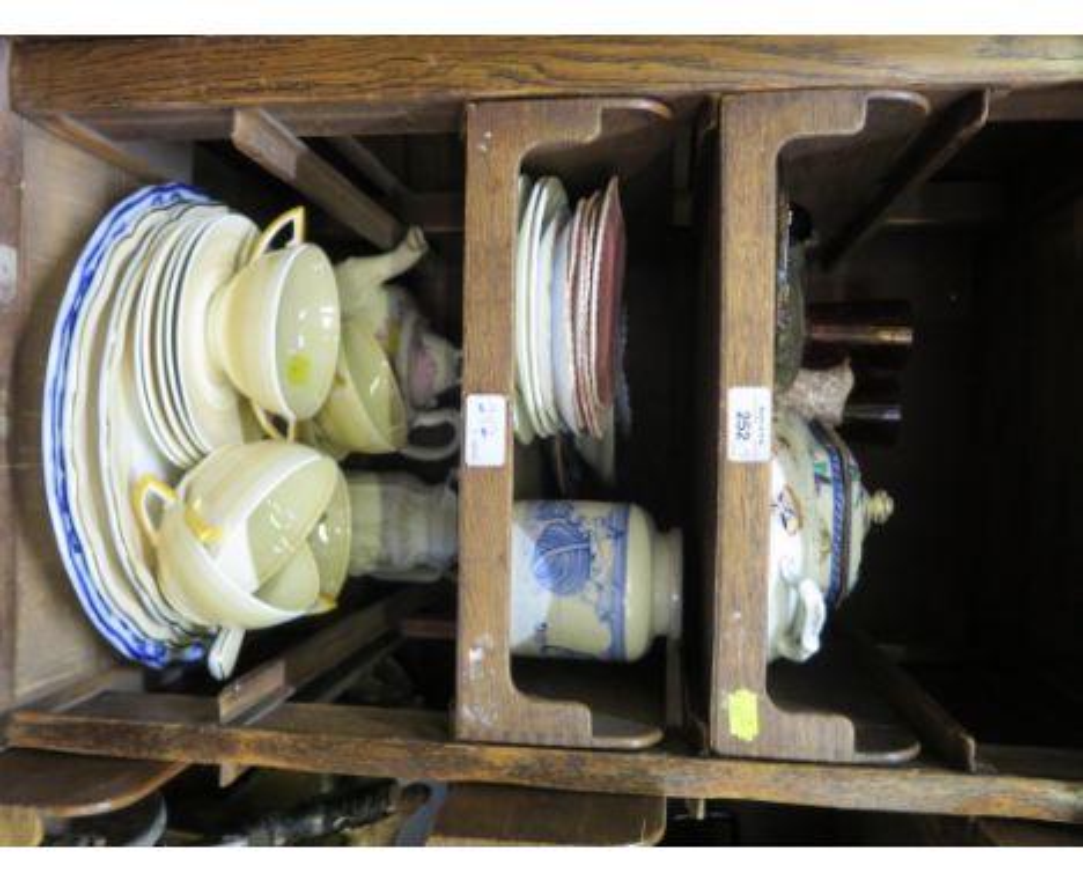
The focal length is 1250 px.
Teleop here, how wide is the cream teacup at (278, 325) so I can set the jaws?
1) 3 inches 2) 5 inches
1

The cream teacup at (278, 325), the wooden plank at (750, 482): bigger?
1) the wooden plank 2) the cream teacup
1

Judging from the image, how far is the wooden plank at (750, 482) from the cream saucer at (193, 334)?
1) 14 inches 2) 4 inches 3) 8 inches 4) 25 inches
1

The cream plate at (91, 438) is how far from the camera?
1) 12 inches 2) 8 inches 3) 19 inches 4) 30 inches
4

